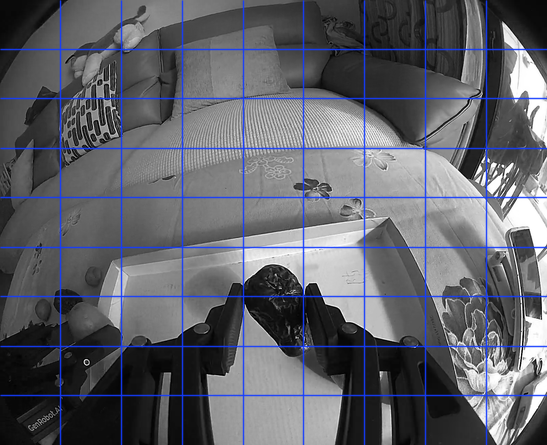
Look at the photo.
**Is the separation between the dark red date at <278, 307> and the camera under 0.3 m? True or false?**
true

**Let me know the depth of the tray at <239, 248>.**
about 0.182 m

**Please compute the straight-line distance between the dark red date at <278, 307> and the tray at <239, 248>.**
about 0.088 m

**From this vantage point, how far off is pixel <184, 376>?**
about 0.050 m

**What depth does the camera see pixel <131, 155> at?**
about 0.452 m

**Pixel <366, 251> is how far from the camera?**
about 0.188 m

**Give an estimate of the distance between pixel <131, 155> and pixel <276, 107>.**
about 0.407 m

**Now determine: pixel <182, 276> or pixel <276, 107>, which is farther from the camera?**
pixel <276, 107>

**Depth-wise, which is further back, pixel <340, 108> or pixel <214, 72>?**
pixel <214, 72>

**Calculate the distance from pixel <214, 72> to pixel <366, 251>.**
about 0.679 m

